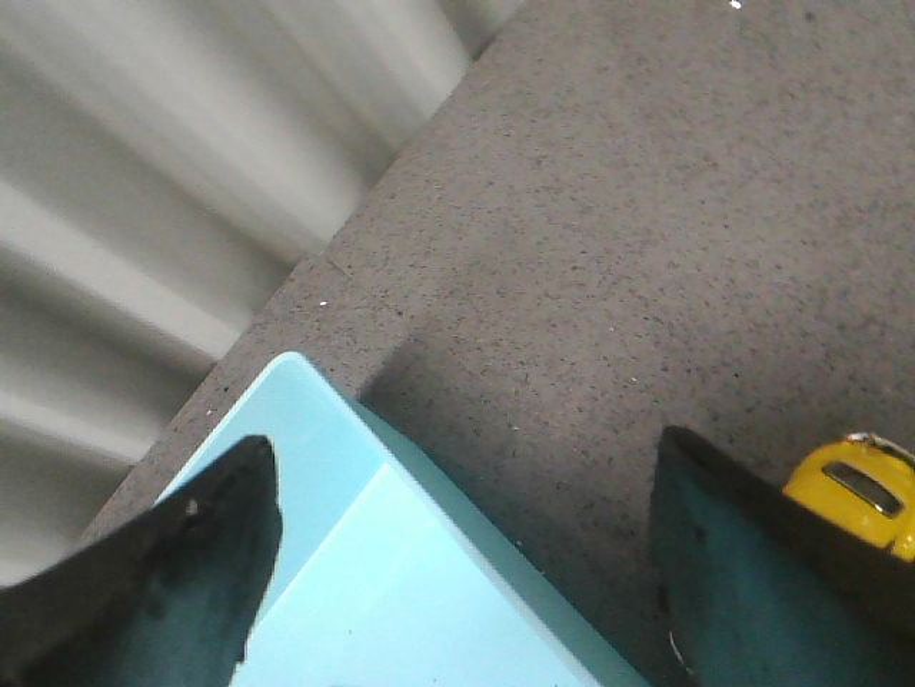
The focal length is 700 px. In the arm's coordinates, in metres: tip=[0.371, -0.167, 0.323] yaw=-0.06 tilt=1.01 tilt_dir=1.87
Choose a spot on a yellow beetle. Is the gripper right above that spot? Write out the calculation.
Yellow beetle: pixel (855, 480)
Spot straight below the gripper: (706, 661)
Gap right in the picture ≈ 0.066 m
Gap up in the picture ≈ 0.053 m
Picture right, in the arm's axes = (cos(yaw), sin(yaw)) = (cos(-0.06), sin(-0.06)) = (0.998, -0.060)
Picture up, in the arm's axes = (-sin(yaw), cos(yaw)) = (0.060, 0.998)
Move = gap right * picture right + gap up * picture up = 0.066 * (0.998, -0.060) + 0.053 * (0.060, 0.998) = (0.069, 0.049) m
Goal = tip + move = (0.371, -0.167) + (0.069, 0.049) = (0.440, -0.118) m
Length of the move = sqrt(0.069^2 + 0.049^2) = 0.085 m
Lined up (within 0.02 m)? 0.085 >= 0.02, so no
